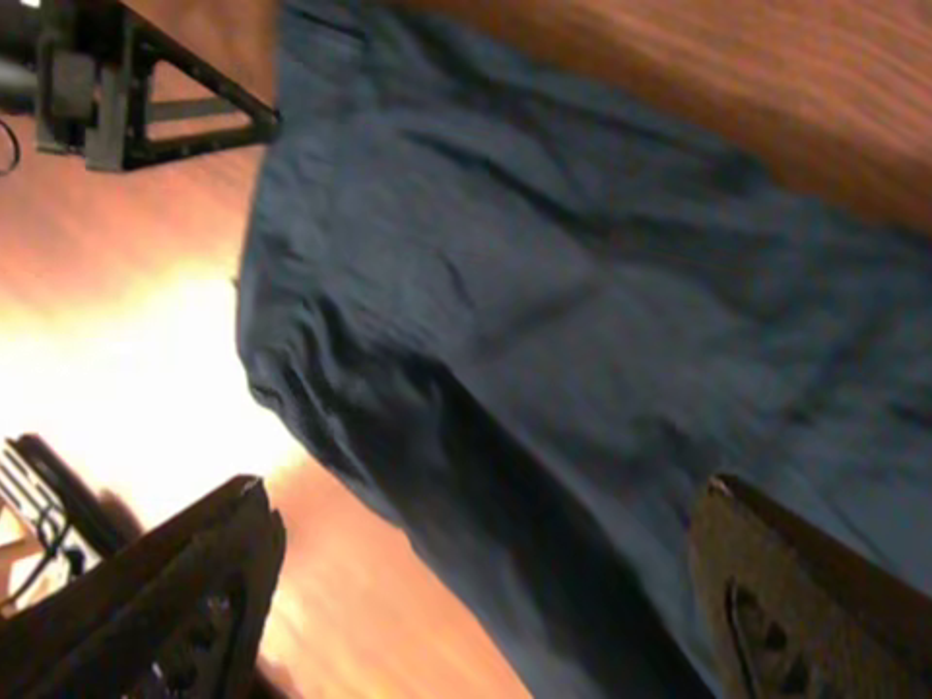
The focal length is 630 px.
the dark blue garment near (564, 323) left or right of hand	Right
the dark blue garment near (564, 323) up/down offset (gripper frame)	5.0 cm down
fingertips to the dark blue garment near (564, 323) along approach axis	22.4 cm
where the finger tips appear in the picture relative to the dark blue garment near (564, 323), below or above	Below
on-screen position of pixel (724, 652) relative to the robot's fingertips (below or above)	Below
